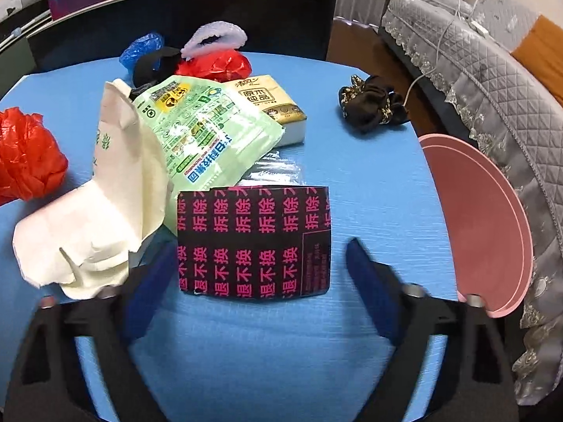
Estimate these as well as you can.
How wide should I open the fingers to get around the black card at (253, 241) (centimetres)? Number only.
7.7

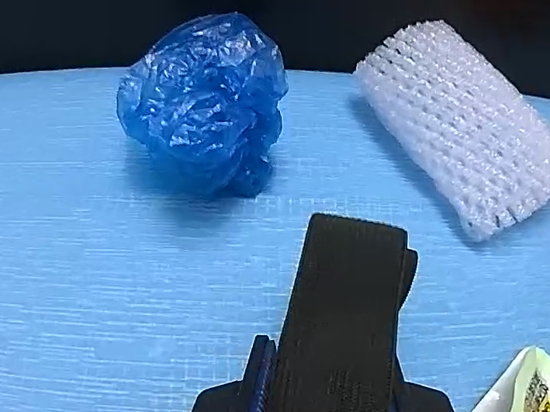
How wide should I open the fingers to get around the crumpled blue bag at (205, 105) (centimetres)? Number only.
5.6

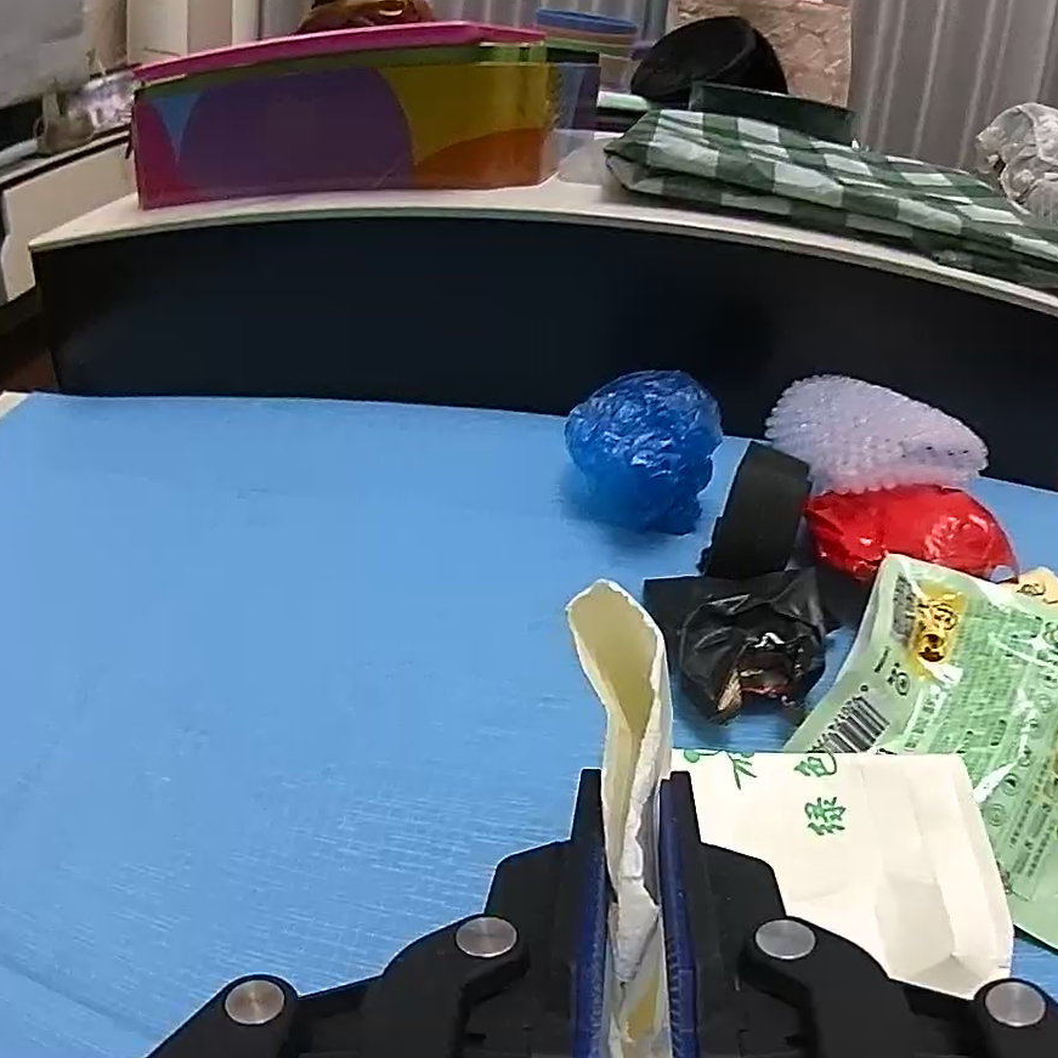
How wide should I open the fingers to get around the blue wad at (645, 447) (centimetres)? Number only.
5.9

